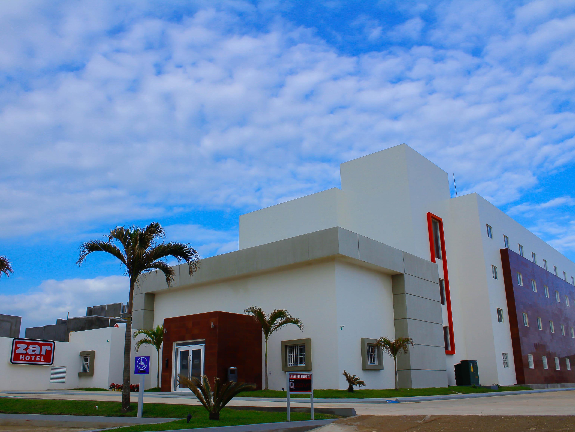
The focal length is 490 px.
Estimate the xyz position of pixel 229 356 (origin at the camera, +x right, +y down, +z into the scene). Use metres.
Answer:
(-2.79, 6.74, 23.73)

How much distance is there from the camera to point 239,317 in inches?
987

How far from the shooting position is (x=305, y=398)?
19.1m

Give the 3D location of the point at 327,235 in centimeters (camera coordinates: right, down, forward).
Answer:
(195, 98, 2414)

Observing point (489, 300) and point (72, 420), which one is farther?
point (489, 300)

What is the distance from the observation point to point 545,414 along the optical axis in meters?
11.4

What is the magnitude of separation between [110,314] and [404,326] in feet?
123

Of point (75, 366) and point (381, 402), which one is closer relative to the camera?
point (381, 402)

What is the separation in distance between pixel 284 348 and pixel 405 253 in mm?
8781

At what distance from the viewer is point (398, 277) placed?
91.2 ft

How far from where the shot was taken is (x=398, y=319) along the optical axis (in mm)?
27303

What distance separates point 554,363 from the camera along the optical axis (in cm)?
4149

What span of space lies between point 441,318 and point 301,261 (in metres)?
10.8

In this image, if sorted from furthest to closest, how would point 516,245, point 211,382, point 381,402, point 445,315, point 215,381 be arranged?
point 516,245
point 445,315
point 211,382
point 381,402
point 215,381

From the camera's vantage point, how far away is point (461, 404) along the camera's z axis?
1716 cm

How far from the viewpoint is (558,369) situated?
41402mm

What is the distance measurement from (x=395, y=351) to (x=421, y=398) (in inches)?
154

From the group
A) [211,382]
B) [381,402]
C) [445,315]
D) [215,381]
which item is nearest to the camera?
[215,381]

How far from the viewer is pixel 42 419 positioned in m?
13.5

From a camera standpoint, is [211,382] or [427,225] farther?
[427,225]

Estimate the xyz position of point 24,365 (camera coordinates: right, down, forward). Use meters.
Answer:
(-15.78, 8.98, 29.47)

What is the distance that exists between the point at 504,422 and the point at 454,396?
47.2 ft

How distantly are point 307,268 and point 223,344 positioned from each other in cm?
567
